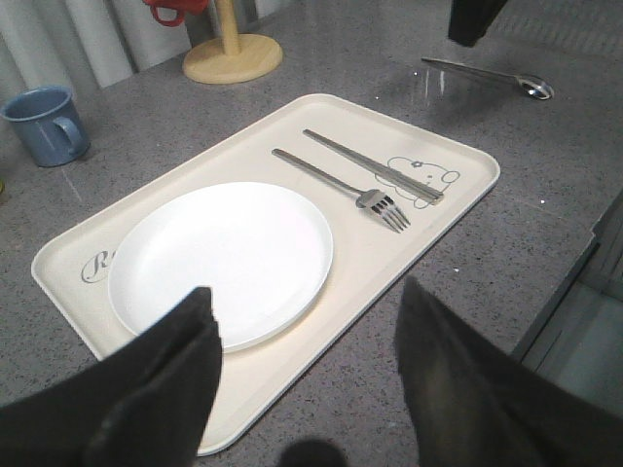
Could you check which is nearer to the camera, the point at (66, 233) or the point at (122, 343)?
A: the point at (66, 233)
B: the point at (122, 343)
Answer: B
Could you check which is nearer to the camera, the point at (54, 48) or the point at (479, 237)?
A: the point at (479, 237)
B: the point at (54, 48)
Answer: A
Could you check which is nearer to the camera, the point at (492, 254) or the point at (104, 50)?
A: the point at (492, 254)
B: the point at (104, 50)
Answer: A
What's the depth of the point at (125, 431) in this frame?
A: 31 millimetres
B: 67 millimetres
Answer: B
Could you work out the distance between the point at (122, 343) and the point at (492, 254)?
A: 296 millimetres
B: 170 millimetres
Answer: A
